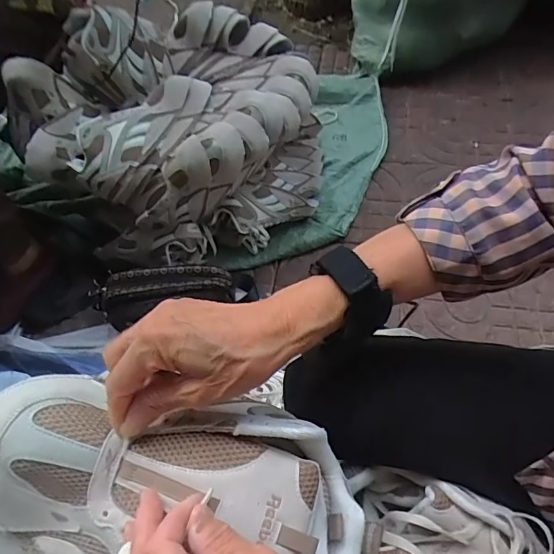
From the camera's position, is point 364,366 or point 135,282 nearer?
point 364,366

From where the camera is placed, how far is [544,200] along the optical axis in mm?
277

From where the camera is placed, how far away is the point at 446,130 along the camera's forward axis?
109.4cm

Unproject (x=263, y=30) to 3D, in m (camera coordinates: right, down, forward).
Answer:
(-0.023, -0.425, 0.802)

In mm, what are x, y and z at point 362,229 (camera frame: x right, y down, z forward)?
(184, -102, 976)

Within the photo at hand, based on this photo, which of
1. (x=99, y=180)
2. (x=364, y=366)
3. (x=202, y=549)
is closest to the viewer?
(x=202, y=549)

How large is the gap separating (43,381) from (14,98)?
1.981 feet

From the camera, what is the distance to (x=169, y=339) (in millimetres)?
257

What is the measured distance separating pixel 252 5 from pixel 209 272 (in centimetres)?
110.3

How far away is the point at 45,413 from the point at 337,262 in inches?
8.22

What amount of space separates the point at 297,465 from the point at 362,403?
3.68 inches

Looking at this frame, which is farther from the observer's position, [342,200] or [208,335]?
[342,200]

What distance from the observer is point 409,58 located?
1.142 meters

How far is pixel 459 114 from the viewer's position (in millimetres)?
1129

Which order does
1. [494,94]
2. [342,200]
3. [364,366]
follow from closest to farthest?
[364,366] → [342,200] → [494,94]

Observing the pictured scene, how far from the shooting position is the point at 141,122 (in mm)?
725

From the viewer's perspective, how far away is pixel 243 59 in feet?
2.620

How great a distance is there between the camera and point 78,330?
34.67 inches

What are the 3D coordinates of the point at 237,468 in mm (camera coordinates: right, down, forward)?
(-25, 120, 284)

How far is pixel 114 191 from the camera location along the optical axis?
741mm

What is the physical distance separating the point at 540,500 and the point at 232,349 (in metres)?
0.267

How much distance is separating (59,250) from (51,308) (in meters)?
0.114
